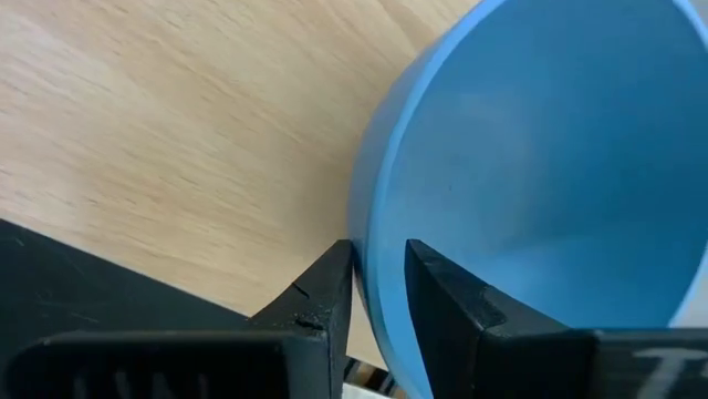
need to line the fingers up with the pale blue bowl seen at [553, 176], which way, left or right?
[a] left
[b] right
b
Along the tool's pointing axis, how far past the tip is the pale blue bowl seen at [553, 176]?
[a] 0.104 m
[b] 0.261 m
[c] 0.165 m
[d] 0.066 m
d
